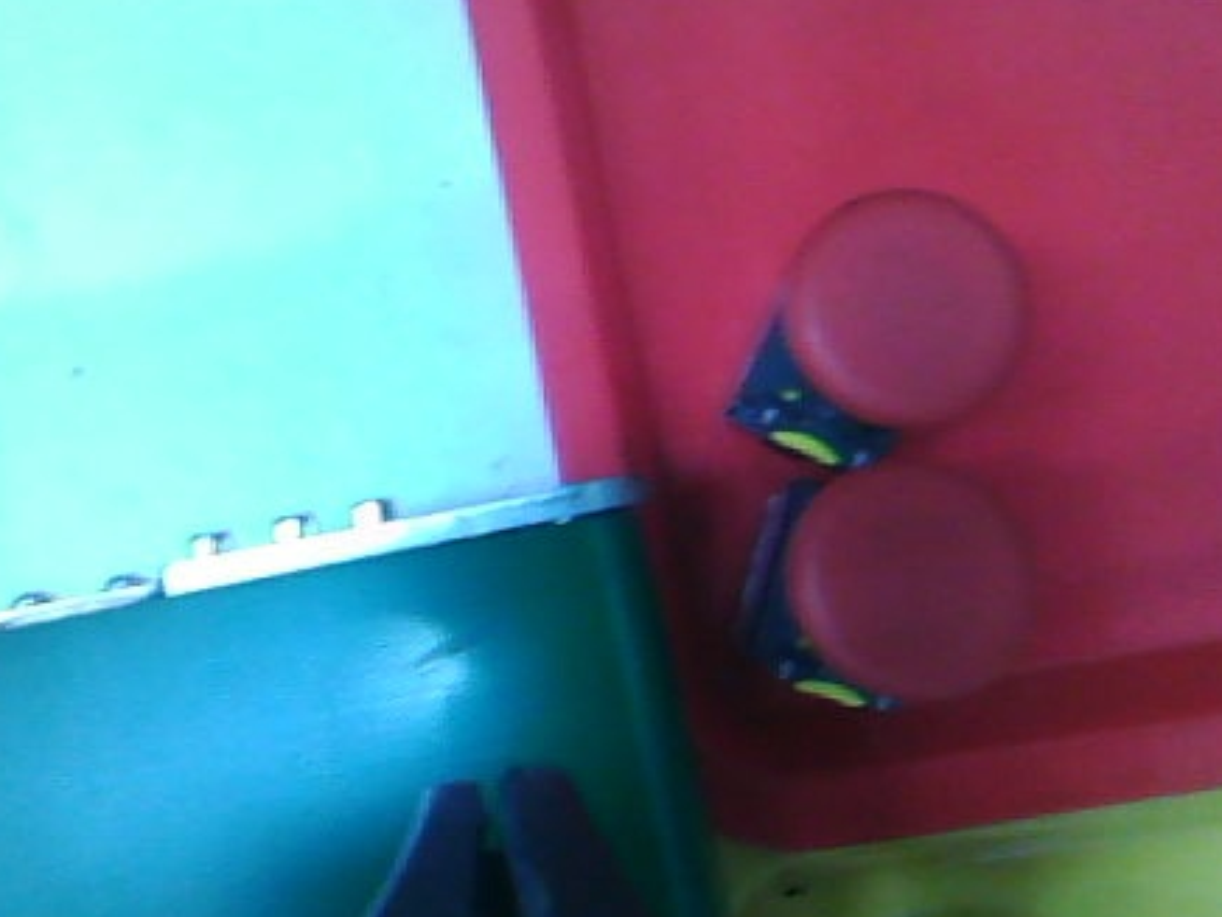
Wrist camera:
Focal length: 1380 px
**Question:** Compute the depth of the red button near (906, 298) in camera coordinates. Tell me briefly.
**Answer:** 0.217 metres from the camera.

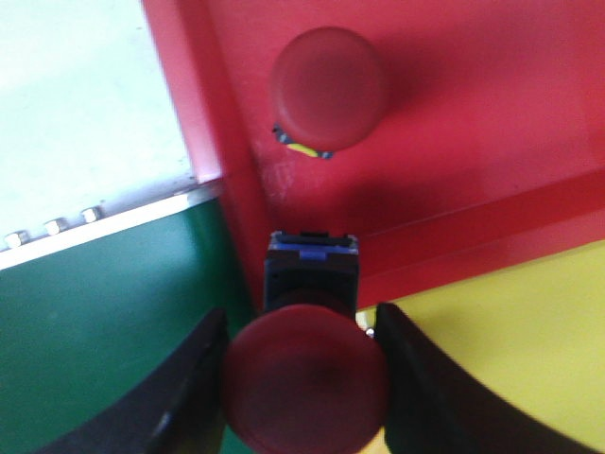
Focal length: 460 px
**Question:** Compute the depth of the red button near (328, 80) in camera coordinates. Tell me briefly.
**Answer:** 0.149 metres from the camera.

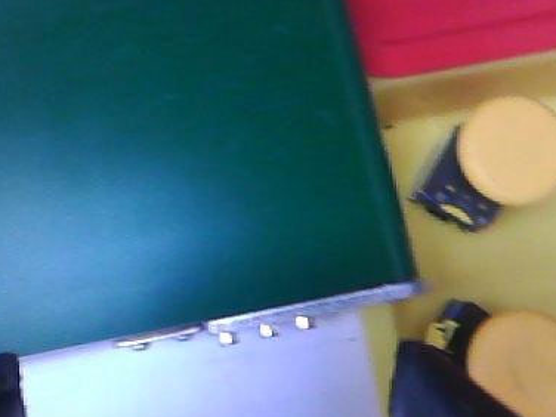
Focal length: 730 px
**Question:** Compute the depth of the yellow button near (515, 148) in camera coordinates. Tell me briefly.
**Answer:** 0.250 metres from the camera.

